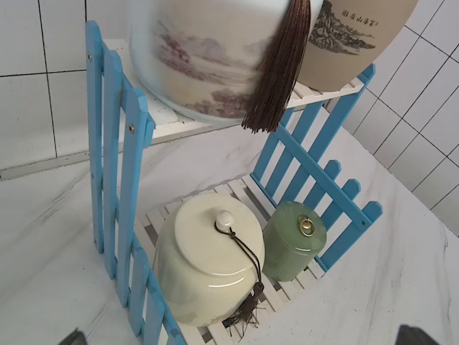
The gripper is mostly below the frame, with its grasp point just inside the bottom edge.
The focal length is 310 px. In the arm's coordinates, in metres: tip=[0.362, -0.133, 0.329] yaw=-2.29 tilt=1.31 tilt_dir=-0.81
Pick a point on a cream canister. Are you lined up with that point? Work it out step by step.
Cream canister: at (207, 266)
Going straight down, the gripper lands: below the picture
Offset right in the picture: about 0.028 m
Offset up in the picture: about 0.126 m
Picture right, in the arm's axes = (cos(yaw), sin(yaw)) = (cos(-2.29), sin(-2.29)) = (-0.659, -0.752)
Picture up, in the arm's axes = (-sin(yaw), cos(yaw)) = (0.752, -0.659)
Move = offset right * picture right + offset up * picture up = 0.028 * (-0.659, -0.752) + 0.126 * (0.752, -0.659) = (0.076, -0.104) m
New position = tip + move = (0.362, -0.133) + (0.076, -0.104) = (0.438, -0.237) m
Distance to move = sqrt(0.076^2 + (-0.104)^2) = 0.129 m
Lined up (within 0.02 m)? 0.129 >= 0.02, so no
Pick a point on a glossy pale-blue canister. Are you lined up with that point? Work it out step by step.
Glossy pale-blue canister: at (212, 7)
Going straight down, the gripper lands: below the picture
Offset right in the picture: about -0.027 m
Offset up in the picture: about 0.134 m
Picture right, in the arm's axes = (cos(yaw), sin(yaw)) = (cos(-2.29), sin(-2.29)) = (-0.659, -0.752)
Picture up, in the arm's axes = (-sin(yaw), cos(yaw)) = (0.752, -0.659)
Move = offset right * picture right + offset up * picture up = -0.027 * (-0.659, -0.752) + 0.134 * (0.752, -0.659) = (0.119, -0.068) m
New position = tip + move = (0.362, -0.133) + (0.119, -0.068) = (0.481, -0.201) m
Distance to move = sqrt(0.119^2 + (-0.068)^2) = 0.137 m
Lined up (within 0.02 m)? 0.137 >= 0.02, so no
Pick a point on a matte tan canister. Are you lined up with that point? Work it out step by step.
Matte tan canister: at (355, 30)
Going straight down, the gripper lands: below the picture
Offset right in the picture: about 0.094 m
Offset up in the picture: about 0.228 m
Picture right, in the arm's axes = (cos(yaw), sin(yaw)) = (cos(-2.29), sin(-2.29)) = (-0.659, -0.752)
Picture up, in the arm's axes = (-sin(yaw), cos(yaw)) = (0.752, -0.659)
Move = offset right * picture right + offset up * picture up = 0.094 * (-0.659, -0.752) + 0.228 * (0.752, -0.659) = (0.110, -0.221) m
New position = tip + move = (0.362, -0.133) + (0.110, -0.221) = (0.472, -0.354) m
Distance to move = sqrt(0.110^2 + (-0.221)^2) = 0.247 m
Lined up (within 0.02 m)? 0.247 >= 0.02, so no
